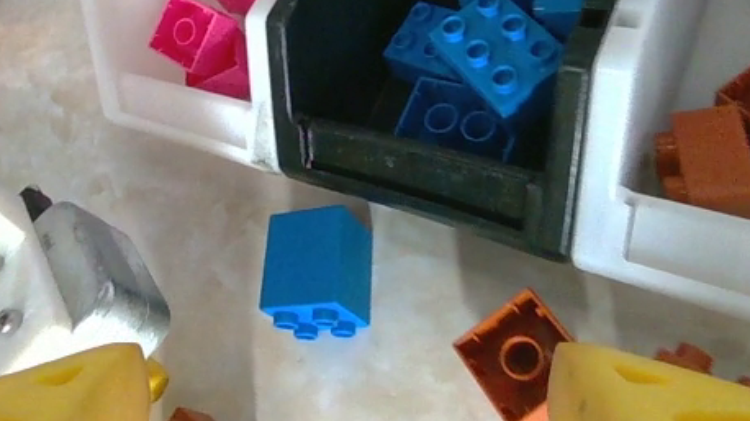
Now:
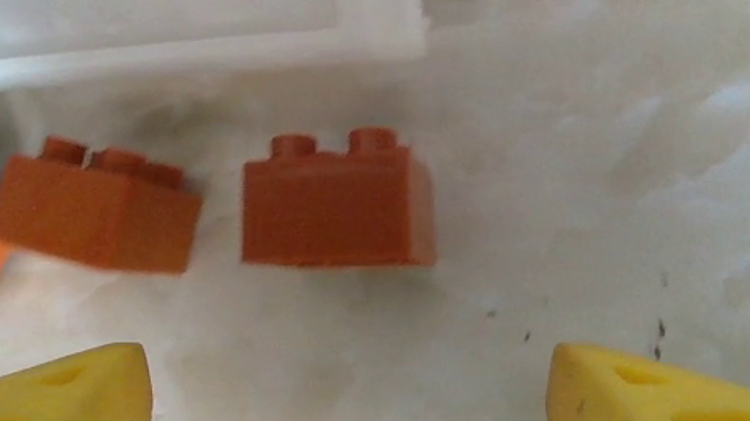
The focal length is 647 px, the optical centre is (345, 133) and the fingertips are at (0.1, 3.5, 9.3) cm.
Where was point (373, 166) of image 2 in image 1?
out of view
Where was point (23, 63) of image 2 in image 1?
[669, 277]
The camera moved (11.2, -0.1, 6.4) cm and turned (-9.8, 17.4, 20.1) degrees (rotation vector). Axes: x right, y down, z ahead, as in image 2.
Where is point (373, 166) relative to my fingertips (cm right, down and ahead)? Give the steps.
In image 1: out of view, so can't triangulate
Depth: about 11.4 cm
Right of the camera = (x - centre x) * depth / focal length = (373 - 345) * 11.4 / 647 = 0.5 cm
Down from the camera = (y - centre y) * depth / focal length = (166 - 133) * 11.4 / 647 = 0.6 cm
Offset = (right, down, depth) - fingertips = (0.5, 0.6, 11.4) - (0.1, 3.5, 9.3) = (0.4, -2.9, 2.1) cm
Is that point where the fingertips would close? no
